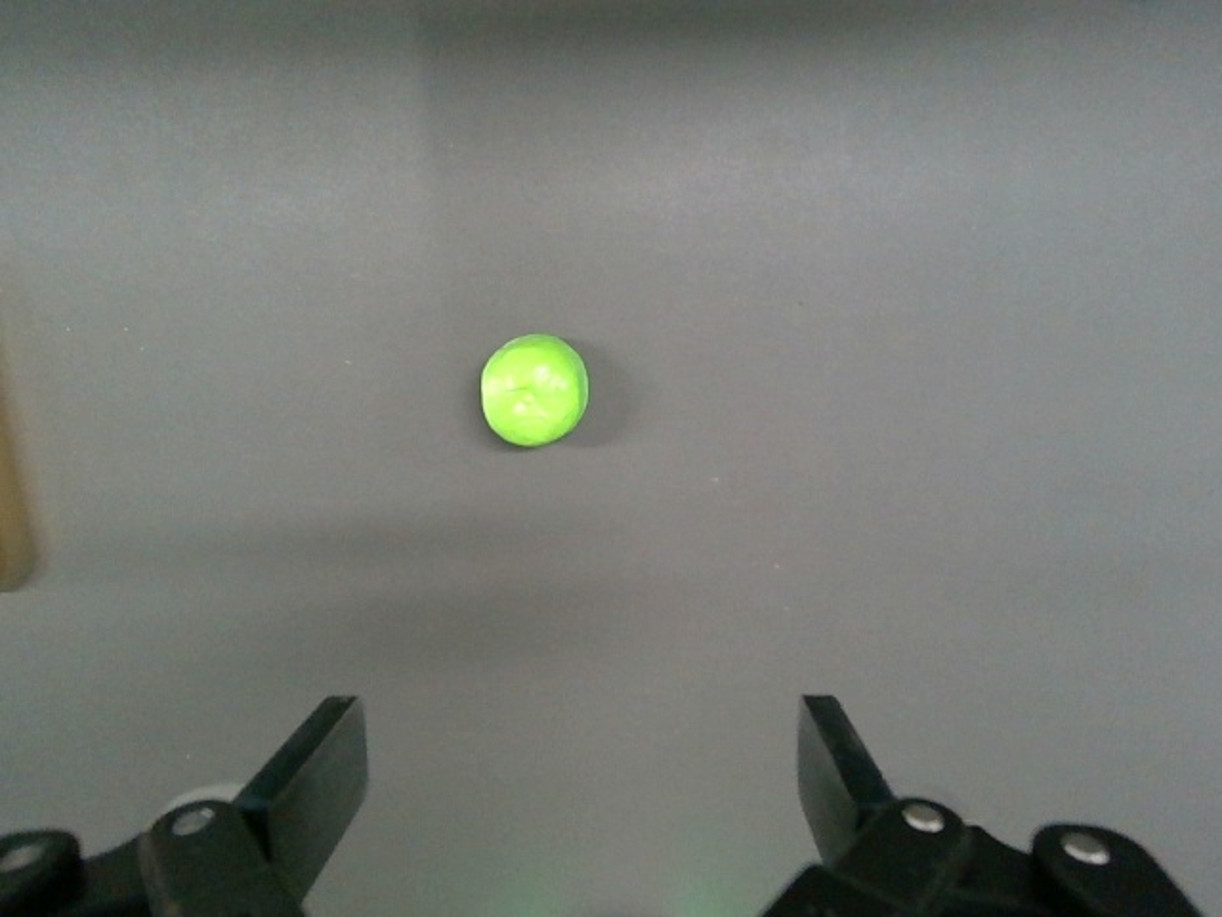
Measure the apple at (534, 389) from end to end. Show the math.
Physical size ≈ 7.5 cm
Opposite edges: (534, 335), (534, 446)
Size in the image = 446 - 335 = 111 px
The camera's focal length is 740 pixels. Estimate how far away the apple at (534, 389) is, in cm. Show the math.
Depth = focal length · physical size / size in the image = 740 · 7.5 / 111 = 50.0 cm
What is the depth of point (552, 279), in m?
0.540
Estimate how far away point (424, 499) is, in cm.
57.6
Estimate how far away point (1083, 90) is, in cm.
51.3
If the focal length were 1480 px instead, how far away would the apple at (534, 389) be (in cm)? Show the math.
Depth = focal length · physical size / size in the image = 1480 · 7.5 / 111 = 100.0 cm
